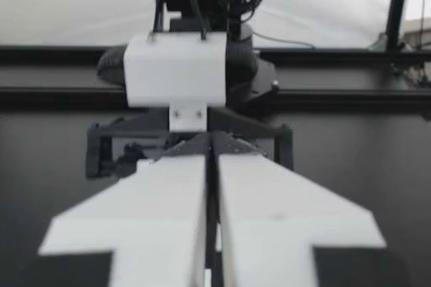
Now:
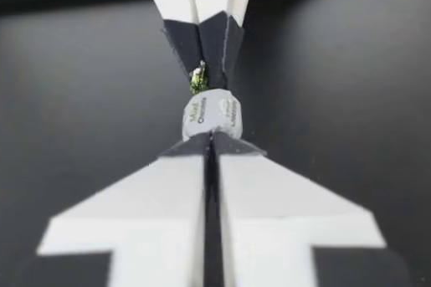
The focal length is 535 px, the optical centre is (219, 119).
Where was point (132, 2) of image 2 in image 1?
[117, 113]
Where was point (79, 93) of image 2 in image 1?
[70, 179]
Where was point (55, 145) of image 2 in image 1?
[49, 216]
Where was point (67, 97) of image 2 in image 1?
[60, 181]
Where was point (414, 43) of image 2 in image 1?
[334, 165]
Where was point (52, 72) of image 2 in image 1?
[48, 160]
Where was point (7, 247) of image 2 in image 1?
out of view
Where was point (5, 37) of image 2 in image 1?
[9, 129]
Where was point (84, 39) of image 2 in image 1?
[76, 138]
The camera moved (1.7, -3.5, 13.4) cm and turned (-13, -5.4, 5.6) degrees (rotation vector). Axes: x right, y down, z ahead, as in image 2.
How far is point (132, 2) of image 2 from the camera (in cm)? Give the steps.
Match in image 1: (117, 113)
Lens distortion: small
Without the rotation = (117, 113) rotated by (13, 5.4, -5.6) degrees = (160, -2)
Disparity in x = 160 − 132 = 28 px
Pixels from centre = 160 − 219 = -59 px
Depth = (focal length × move right − pixels from centre × move ahead) / disparity = (535 × 1.7 − (-59) × 13.4) / 28 = (909.5 − (-790.6)) / 28 = 1700.1 / 28 = 60.7 cm
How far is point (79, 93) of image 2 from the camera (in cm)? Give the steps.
Match in image 1: (70, 179)
Lens distortion: small
Without the rotation = (70, 179) rotated by (13, 5.4, -5.6) degrees = (124, 69)
Disparity in x = 124 − 79 = 45 px
Pixels from centre = 124 − 219 = -95 px
Depth = (focal length × move right − pixels from centre × move ahead) / disparity = (535 × 1.7 − (-95) × 13.4) / 45 = (909.5 − (-1273)) / 45 = 2182.5 / 45 = 48.5 cm
